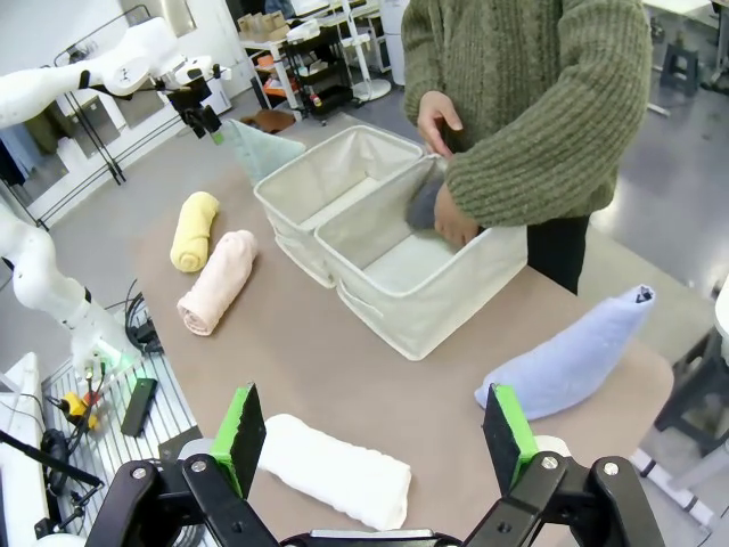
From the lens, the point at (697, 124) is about 223.4 centimeters away.
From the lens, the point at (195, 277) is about 86.9 centimeters away.
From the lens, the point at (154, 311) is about 83.5 centimeters away.
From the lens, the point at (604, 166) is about 41.4 centimeters away.
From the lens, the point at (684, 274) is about 158.2 centimeters away.
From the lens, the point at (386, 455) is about 53.1 centimeters away.
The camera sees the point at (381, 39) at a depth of 320.3 centimeters.
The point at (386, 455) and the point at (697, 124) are 335.0 centimeters apart.
